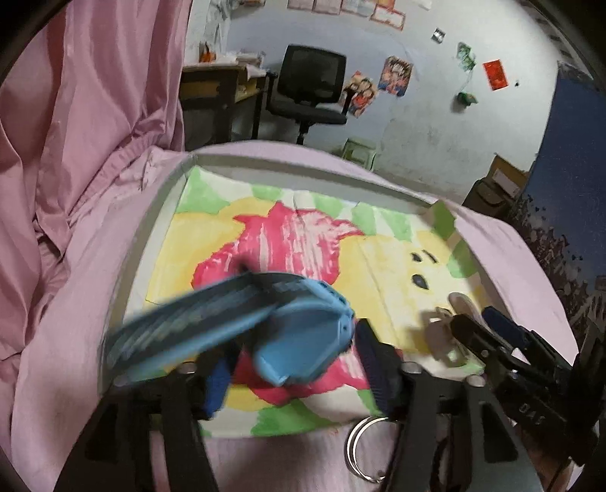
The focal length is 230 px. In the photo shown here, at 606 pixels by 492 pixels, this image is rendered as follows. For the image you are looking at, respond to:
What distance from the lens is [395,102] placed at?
5.022 ft

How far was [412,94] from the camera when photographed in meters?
1.448

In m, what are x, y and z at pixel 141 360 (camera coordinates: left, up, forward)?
(0.063, -0.038, 0.071)

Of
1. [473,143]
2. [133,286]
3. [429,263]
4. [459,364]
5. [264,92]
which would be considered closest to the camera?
[133,286]

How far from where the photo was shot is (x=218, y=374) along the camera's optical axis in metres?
0.077

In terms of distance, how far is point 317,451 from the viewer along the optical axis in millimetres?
95

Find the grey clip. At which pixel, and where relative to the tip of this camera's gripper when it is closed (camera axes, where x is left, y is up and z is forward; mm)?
(443, 329), offset (-124, -22, 37)

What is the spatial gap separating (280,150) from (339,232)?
0.780 feet

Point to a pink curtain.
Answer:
(95, 114)

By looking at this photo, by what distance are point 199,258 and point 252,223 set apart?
63 millimetres

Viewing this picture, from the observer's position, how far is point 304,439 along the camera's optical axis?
0.100 m

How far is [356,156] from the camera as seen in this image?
66.17 inches

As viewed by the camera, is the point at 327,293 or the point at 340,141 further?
the point at 340,141

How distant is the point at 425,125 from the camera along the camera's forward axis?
164.5 centimetres

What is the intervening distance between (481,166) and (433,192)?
72.7cm

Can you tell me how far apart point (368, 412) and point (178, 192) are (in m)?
0.234

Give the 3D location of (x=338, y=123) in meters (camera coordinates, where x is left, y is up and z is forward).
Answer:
(-0.245, 0.892, 1.281)

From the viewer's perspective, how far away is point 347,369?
0.447ft

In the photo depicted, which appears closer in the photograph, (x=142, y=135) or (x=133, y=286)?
(x=133, y=286)
